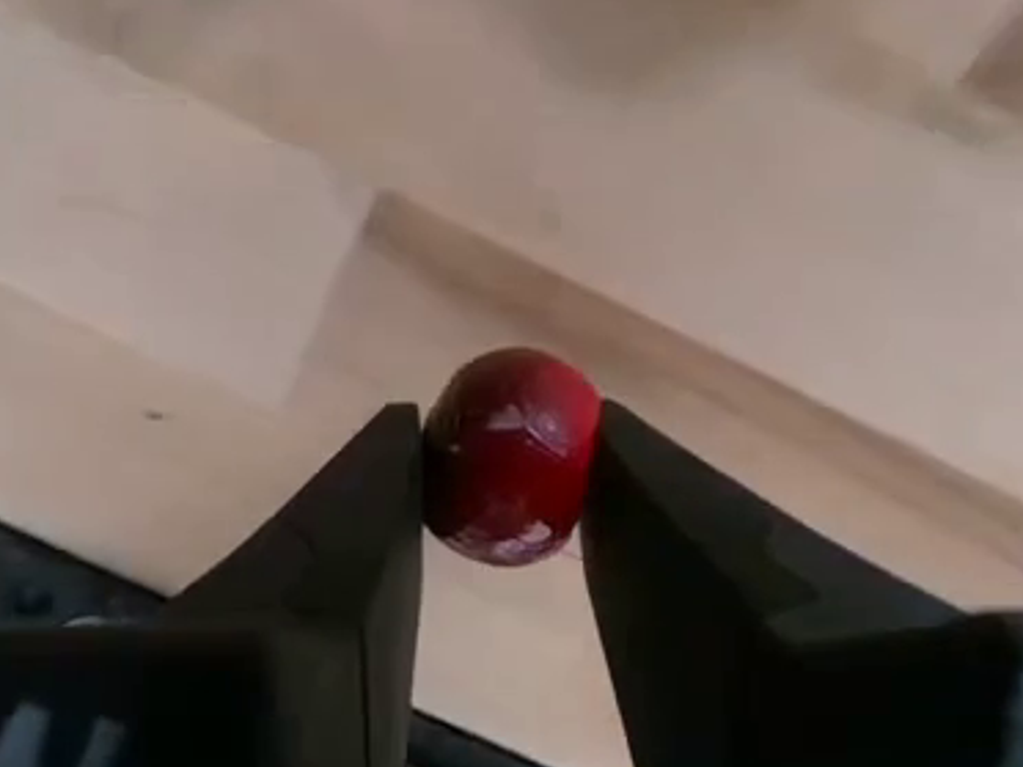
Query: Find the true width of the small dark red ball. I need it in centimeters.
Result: 1.7 centimeters
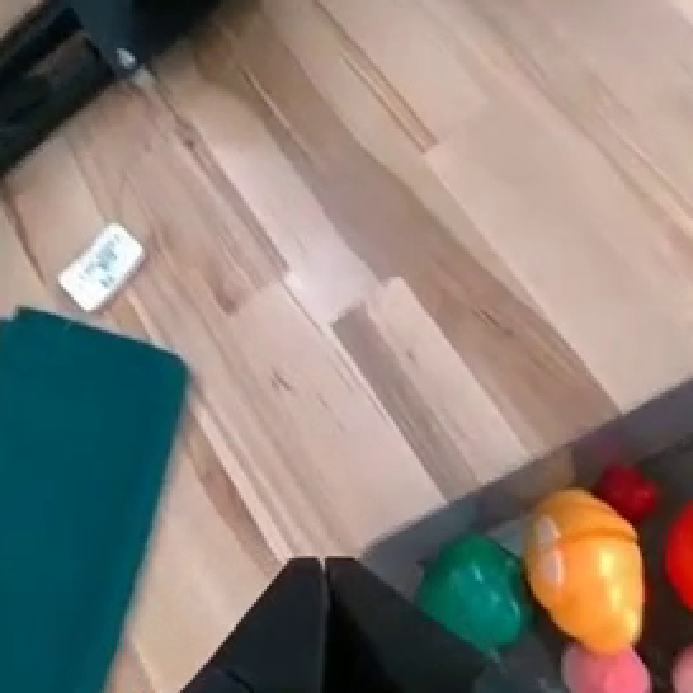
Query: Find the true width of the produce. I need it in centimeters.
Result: 4.4 centimeters
